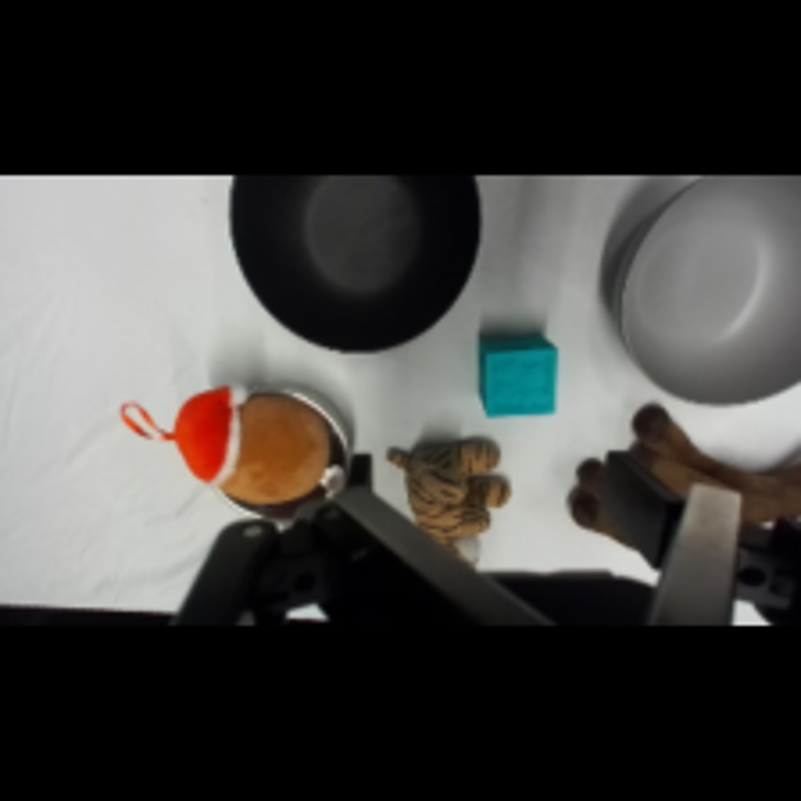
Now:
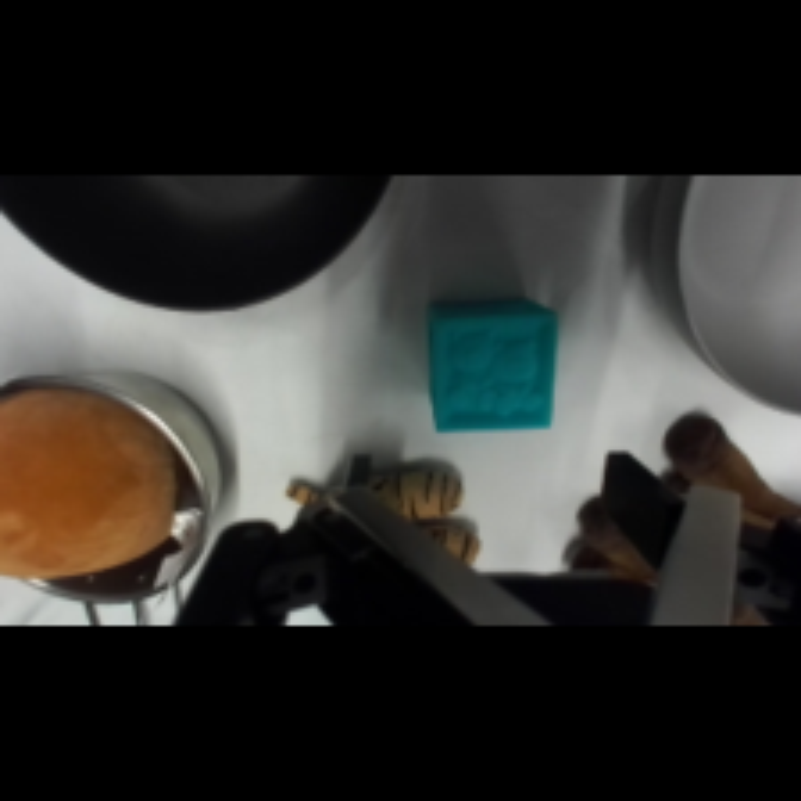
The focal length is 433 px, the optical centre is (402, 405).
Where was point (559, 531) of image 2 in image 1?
[563, 482]
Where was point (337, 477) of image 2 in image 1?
[419, 447]
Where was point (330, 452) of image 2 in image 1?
[414, 431]
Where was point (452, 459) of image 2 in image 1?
[493, 436]
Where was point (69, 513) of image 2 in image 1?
[285, 463]
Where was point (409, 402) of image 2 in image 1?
[465, 399]
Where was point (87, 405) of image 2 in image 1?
[289, 404]
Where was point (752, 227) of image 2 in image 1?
[679, 289]
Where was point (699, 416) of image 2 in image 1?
[653, 406]
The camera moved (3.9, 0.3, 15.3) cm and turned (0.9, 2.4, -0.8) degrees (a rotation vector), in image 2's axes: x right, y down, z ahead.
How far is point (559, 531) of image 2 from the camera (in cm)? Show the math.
Same point in image 1: (563, 482)
Lens distortion: small
Without the rotation = (563, 482) rotated by (-0.9, -2.4, 0.8) degrees = (542, 490)
Disparity in y = 490 − 531 = -41 px
Pixels from centre = 490 − 405 = 85 px
Depth = (focal length × move down − pixels from centre × move ahead) / disparity = (433 × 0.3 − 85 × 15.3) / (-41) = (129.9 − 1300.5) / (-41) = -1170.6 / (-41) = 28.6 cm
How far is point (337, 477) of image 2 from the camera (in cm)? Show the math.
Same point in image 1: (419, 447)
Lens distortion: small
Without the rotation = (419, 447) rotated by (-0.9, -2.4, 0.8) degrees = (400, 454)
Disparity in x = 400 − 337 = 63 px
Pixels from centre = 400 − 402 = -2 px
Depth = (focal length × move right − pixels from centre × move ahead) / disparity = (433 × 3.9 − (-2) × 15.3) / 63 = (1688.7 − (-30.6)) / 63 = 1719.3 / 63 = 27.3 cm
